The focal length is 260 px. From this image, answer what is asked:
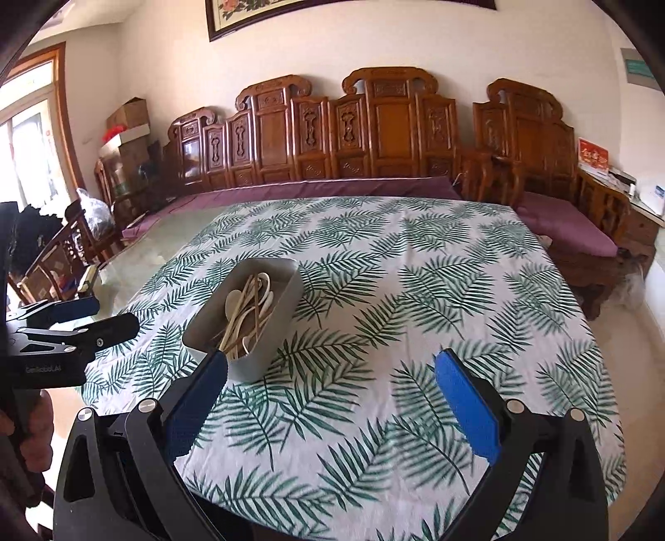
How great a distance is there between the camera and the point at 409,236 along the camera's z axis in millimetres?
536

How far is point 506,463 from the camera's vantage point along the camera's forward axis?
0.144ft

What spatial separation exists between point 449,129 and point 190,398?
144.5cm

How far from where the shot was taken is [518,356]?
0.879 feet

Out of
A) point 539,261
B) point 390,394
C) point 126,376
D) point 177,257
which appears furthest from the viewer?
point 177,257

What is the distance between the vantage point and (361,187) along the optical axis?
3.737 feet

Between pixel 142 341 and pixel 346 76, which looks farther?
pixel 346 76

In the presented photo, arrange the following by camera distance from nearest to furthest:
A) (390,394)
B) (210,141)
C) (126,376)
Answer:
(390,394) → (126,376) → (210,141)

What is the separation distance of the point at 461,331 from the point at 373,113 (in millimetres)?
1252

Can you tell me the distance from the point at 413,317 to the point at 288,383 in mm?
198

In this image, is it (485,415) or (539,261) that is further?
(539,261)

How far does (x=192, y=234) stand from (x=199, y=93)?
1.39m

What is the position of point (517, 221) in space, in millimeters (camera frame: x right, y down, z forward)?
(517, -166, 558)

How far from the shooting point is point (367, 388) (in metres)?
0.28

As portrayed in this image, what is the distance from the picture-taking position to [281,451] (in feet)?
0.74

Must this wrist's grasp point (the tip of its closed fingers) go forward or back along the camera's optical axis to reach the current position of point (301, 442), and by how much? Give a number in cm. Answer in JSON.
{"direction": "forward", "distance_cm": 10.4}

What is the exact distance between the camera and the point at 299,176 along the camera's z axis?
1.39 meters

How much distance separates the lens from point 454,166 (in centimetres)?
111.9

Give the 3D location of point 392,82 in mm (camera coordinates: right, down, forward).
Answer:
(322, -1039, 1015)

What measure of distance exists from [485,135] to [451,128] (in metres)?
0.20

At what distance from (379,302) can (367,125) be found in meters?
1.16

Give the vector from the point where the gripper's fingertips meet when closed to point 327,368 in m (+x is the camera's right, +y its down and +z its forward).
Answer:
(-0.005, 0.073, 0.180)

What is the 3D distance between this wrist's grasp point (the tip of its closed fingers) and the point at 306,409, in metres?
0.18

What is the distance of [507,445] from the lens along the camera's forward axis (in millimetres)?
51

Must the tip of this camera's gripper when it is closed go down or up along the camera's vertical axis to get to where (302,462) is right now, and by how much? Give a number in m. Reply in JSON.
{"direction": "down", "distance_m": 0.150}

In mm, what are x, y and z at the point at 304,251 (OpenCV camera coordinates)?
(-56, -63, 536)

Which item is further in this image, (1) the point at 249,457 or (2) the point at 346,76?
(2) the point at 346,76
